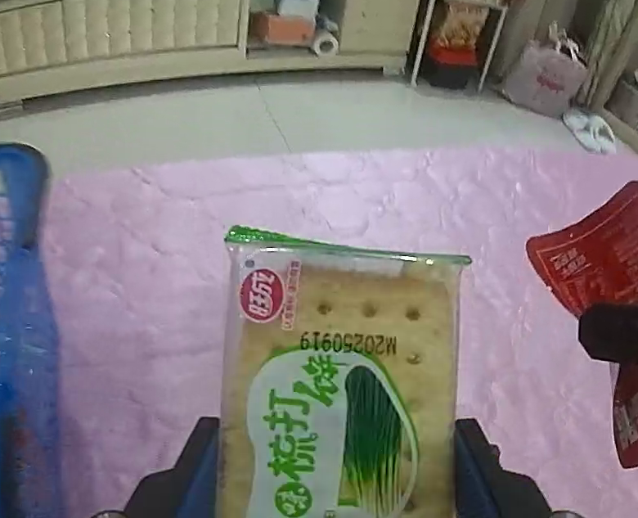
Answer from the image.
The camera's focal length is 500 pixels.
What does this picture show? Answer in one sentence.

A gripper holds a clear-wrapped cracker pack with green lettering above a pink quilted surface, with a blue package to the left and a red one to the right.

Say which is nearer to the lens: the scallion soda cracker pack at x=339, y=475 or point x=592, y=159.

It looks like the scallion soda cracker pack at x=339, y=475 is nearer.

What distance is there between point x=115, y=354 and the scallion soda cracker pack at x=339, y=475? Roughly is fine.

roughly 240 mm

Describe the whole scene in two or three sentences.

In an indoor room, a wrapped cracker pack is held between dark gripper fingers over a pink quilted surface. A shiny blue package is at the left edge, and a red packet is at the right beside a dark gripper-like tip. Behind them, a pale tiled floor leads to a long cream cabinet, a small rack, a plastic bag and a pair of white slippers.

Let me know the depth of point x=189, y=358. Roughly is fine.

Around 310 mm.

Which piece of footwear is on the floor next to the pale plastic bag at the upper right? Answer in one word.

Slippers

